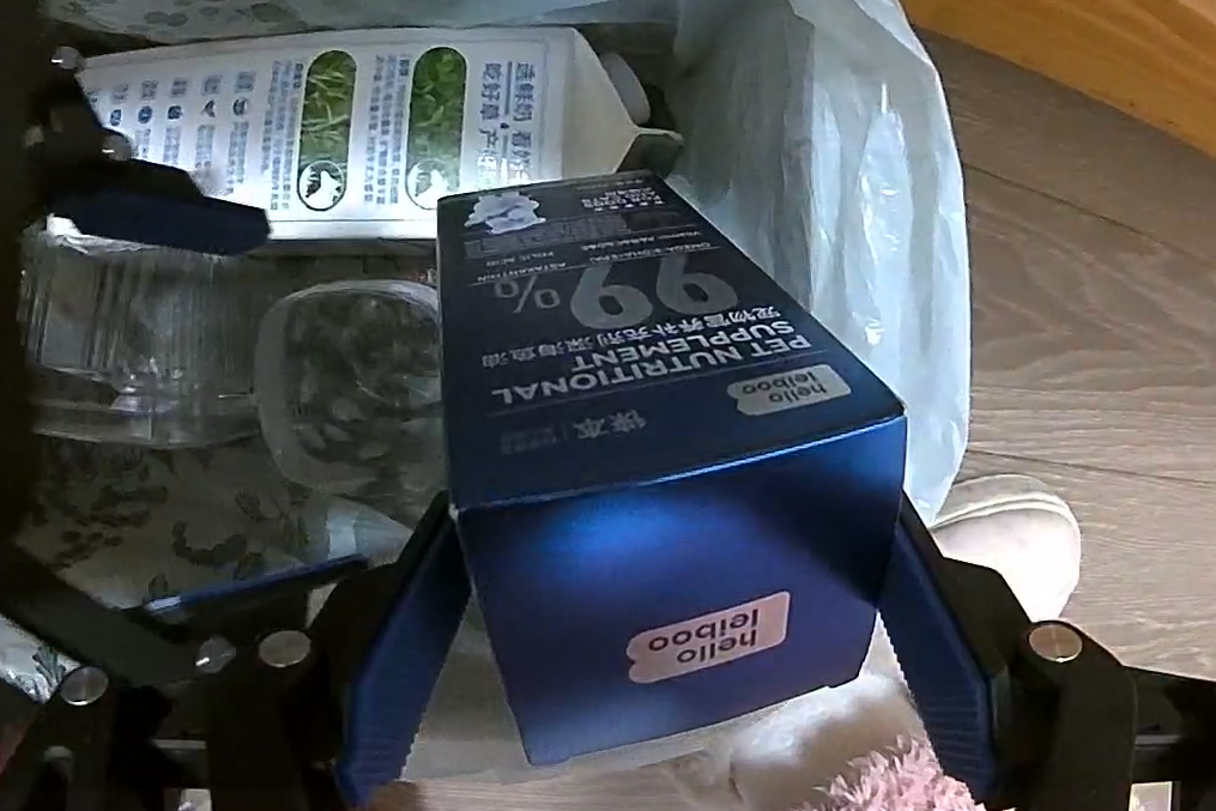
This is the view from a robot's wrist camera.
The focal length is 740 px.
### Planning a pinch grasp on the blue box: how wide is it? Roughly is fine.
5 centimetres

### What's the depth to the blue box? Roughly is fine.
8 centimetres

